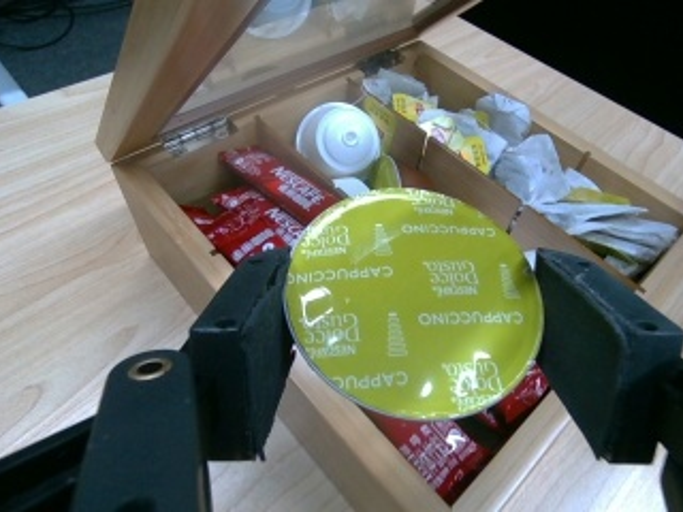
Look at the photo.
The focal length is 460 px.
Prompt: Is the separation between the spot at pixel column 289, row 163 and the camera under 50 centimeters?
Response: Yes.

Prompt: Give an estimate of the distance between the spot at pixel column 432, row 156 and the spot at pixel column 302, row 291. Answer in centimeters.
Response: 21.0 centimeters.

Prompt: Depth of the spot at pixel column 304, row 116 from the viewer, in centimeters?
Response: 28.7 centimeters.

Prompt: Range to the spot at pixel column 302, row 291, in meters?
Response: 0.081 meters.

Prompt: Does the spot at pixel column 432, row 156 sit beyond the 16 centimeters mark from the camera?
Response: Yes.

